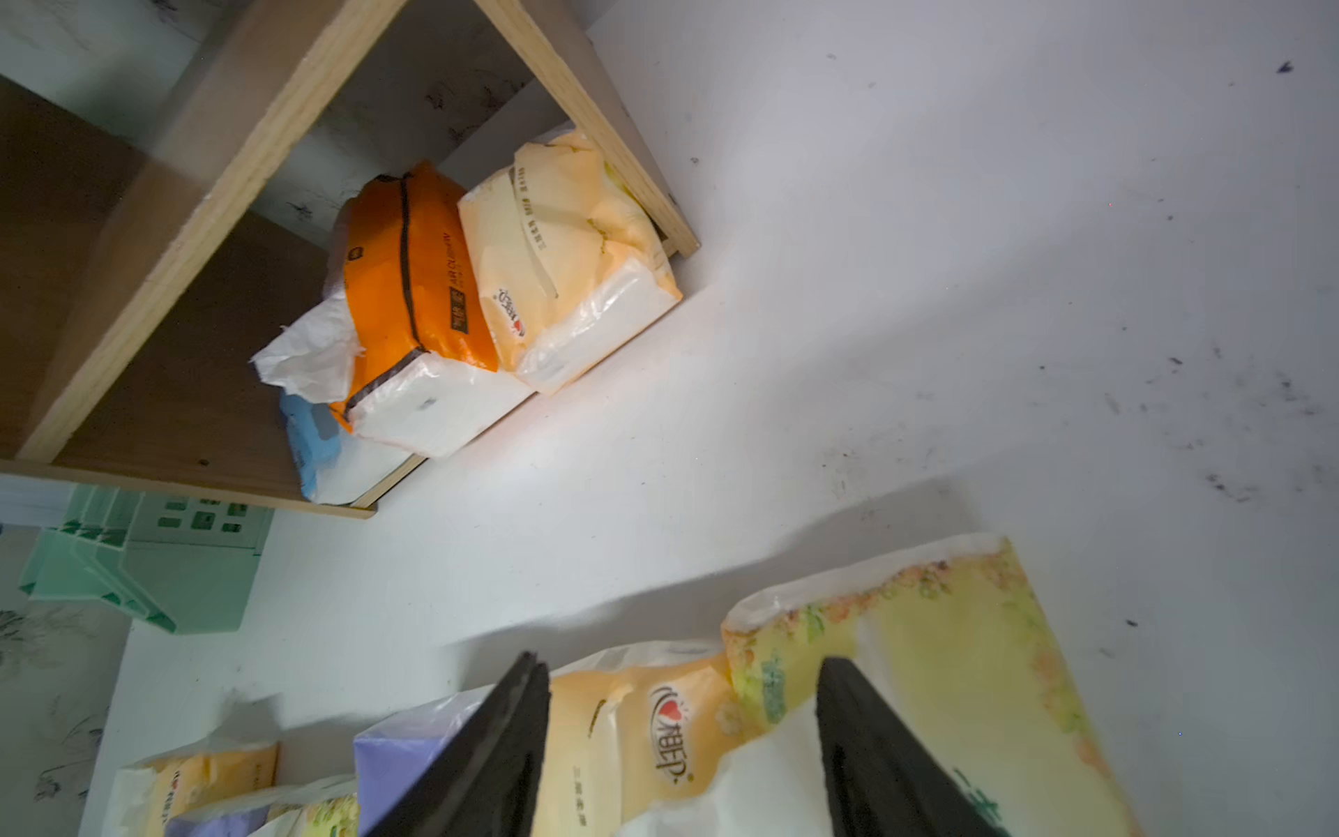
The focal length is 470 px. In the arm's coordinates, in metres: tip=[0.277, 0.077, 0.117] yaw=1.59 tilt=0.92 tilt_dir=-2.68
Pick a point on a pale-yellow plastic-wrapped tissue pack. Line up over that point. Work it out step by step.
Pale-yellow plastic-wrapped tissue pack: pixel (574, 277)
Going straight down, the gripper lands at: (777, 653)
Error right in the image ≈ -0.082 m
Error up in the image ≈ 0.149 m
Image right, in the arm's axes = (cos(yaw), sin(yaw)) = (cos(1.59), sin(1.59)) = (-0.019, 1.000)
Image up, in the arm's axes = (-sin(yaw), cos(yaw)) = (-1.000, -0.019)
Move = error right · image right + error up · image up = -0.082 · (-0.019, 1.000) + 0.149 · (-1.000, -0.019) = (-0.147, -0.085) m
Goal = tip + move = (0.277, 0.077) + (-0.147, -0.085) = (0.130, -0.008) m
Distance to move = √((-0.147)² + (-0.085)²) = 0.170 m
Lined up to begin with (within 0.02 m)? 0.170 ≥ 0.02, so no
